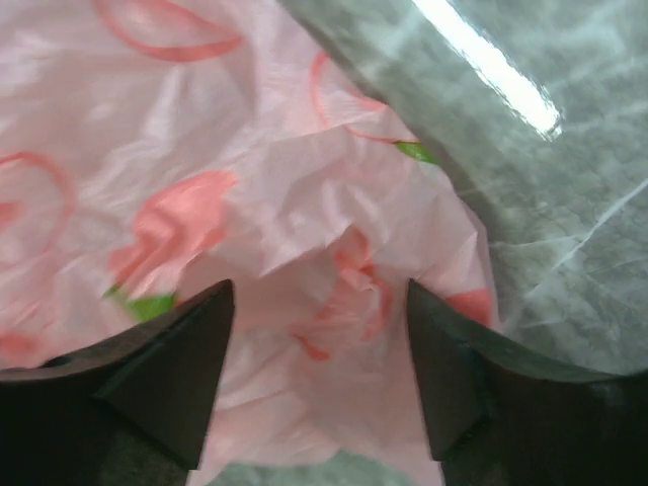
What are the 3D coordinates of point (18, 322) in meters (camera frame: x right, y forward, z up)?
(-0.190, 0.239, -0.049)

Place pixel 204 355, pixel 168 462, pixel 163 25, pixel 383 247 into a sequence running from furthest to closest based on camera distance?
pixel 163 25, pixel 383 247, pixel 204 355, pixel 168 462

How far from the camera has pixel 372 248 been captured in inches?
5.78

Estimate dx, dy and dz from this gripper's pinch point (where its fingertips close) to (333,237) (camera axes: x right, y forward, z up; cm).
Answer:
(0.6, 0.0, 2.0)

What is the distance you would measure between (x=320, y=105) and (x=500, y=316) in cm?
12.0

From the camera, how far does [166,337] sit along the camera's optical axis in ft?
0.301

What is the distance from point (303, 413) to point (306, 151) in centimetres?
10.9

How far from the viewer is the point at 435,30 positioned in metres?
0.164

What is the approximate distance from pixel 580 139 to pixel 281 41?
0.138 metres

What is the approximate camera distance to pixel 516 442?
0.200 feet

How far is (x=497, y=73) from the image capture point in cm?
15.4

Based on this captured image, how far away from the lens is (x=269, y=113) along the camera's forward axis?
7.54 inches

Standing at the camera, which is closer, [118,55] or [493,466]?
[493,466]

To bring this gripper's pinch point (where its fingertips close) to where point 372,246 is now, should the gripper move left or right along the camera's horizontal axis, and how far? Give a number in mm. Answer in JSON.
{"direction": "right", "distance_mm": 20}

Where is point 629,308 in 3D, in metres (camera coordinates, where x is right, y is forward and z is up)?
(0.108, 0.143, -0.025)

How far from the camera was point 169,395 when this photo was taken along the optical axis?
0.091 metres

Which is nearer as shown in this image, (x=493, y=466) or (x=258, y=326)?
(x=493, y=466)

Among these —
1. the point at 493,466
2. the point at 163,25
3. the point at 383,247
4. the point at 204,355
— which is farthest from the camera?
the point at 163,25

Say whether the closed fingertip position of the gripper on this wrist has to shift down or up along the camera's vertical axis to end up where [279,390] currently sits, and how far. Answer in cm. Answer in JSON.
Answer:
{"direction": "down", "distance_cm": 4.4}

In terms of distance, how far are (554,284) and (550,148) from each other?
0.172 ft

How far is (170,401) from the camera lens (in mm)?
92

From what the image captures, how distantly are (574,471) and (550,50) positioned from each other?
145 millimetres

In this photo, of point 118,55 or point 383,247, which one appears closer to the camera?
point 383,247

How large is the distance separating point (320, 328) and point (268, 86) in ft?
0.388

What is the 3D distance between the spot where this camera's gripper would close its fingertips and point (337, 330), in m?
0.019

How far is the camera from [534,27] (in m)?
0.145

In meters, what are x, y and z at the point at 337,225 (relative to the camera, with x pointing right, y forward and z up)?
(0.002, 0.150, 0.006)
